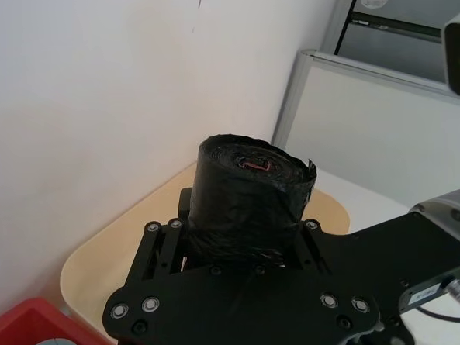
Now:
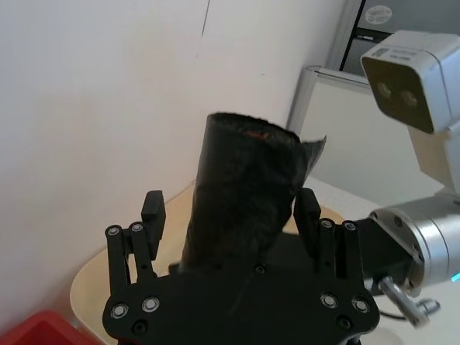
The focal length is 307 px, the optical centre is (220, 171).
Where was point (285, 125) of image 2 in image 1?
[279, 111]
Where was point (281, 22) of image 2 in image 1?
[278, 1]
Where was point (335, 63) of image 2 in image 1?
[330, 47]
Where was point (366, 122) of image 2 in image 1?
[361, 108]
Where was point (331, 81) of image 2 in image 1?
[327, 65]
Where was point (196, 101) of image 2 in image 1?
[191, 80]
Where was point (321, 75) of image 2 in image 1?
[316, 59]
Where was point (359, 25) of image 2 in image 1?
[355, 9]
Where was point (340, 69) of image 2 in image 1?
[335, 53]
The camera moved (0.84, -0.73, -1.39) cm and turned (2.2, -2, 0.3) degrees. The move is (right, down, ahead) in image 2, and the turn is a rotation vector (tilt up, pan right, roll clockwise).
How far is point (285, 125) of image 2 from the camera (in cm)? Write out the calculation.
In image 1: (279, 111)
Lens distortion: small
With the camera's turn undone = (279, 111) rotated by (-2.2, 2, -0.3) degrees = (289, 122)
Parallax in x = 289 − 285 = 4 px, too small to triangulate
Depth ≈ 85.2 cm
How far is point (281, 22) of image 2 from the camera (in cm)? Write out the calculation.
In image 1: (278, 1)
Lens distortion: small
With the camera's turn undone = (278, 1) rotated by (-2.2, 2, -0.3) degrees = (287, 15)
Parallax in y = 15 − 22 = -7 px, too small to triangulate
Depth ≈ 56.5 cm
